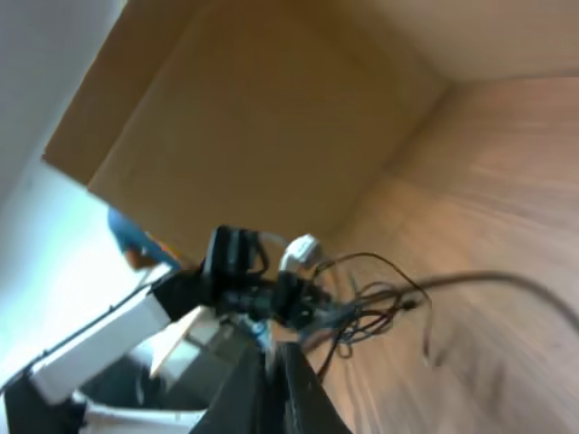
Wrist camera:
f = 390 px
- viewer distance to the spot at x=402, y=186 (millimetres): 908
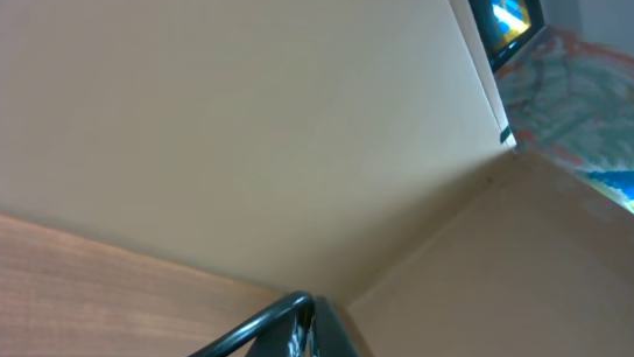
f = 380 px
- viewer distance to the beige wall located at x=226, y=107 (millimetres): 623
